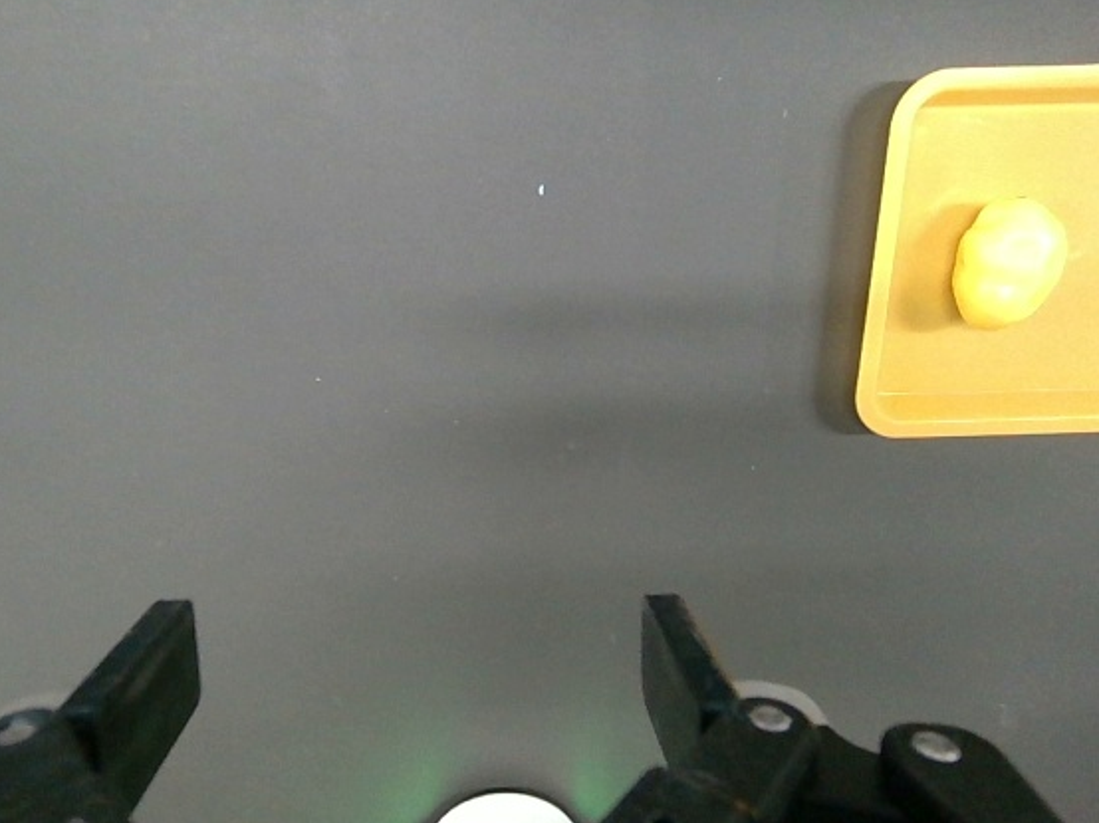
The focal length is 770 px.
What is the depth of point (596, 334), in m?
0.585
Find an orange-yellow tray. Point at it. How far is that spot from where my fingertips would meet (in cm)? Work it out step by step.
Where the fingertips would meet: pixel (422, 648), depth: about 16.4 cm
Orange-yellow tray: pixel (976, 135), depth: about 53.9 cm
Forward = object depth - fingertip depth = 53.9 - 16.4 = 37.5 cm
Right of the fingertips: about 36.9 cm
Down from the fingertips: about -21.9 cm
Total distance = sqrt(forward^2 + right^2 + down^2) = sqrt(37.5^2 + 36.9^2 + (-21.9)^2) = 57.0 cm
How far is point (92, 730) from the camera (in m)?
0.113
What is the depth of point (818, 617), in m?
0.660
